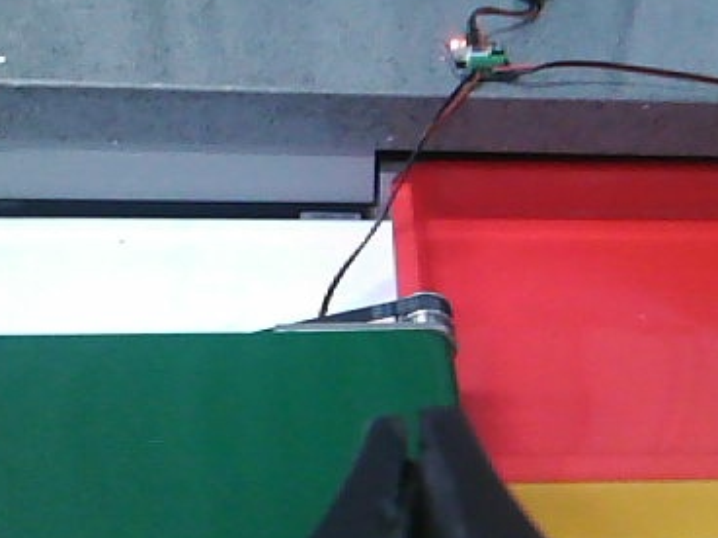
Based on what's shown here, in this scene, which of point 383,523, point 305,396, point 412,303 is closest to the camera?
point 383,523

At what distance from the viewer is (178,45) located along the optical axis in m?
0.59

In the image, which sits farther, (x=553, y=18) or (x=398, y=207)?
(x=553, y=18)

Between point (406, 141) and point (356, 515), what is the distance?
0.49 meters

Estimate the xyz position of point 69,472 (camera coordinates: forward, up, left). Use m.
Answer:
(0.362, -0.074, 0.105)

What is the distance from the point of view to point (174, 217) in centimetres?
61.7

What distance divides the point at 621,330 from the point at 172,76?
0.29 meters

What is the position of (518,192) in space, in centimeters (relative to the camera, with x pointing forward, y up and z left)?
(59.5, 4.8, -10.0)

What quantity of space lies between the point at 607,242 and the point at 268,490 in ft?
1.03

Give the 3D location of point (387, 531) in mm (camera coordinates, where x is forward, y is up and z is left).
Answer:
(86, -23, -3)

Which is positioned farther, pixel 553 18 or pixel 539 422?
pixel 553 18

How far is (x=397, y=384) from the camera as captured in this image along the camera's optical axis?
0.40 meters

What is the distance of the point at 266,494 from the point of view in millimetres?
353

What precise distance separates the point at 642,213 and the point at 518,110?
11.8 cm

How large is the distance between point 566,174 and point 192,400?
29.9 centimetres

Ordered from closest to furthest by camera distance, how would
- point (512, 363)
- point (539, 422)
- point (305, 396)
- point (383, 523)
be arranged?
point (383, 523) → point (305, 396) → point (539, 422) → point (512, 363)

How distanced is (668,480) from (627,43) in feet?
1.03

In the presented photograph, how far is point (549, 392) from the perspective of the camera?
48.5 centimetres

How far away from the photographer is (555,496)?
0.41 meters

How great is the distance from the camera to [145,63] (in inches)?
22.37

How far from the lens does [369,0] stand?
655mm

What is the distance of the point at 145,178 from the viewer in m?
0.60
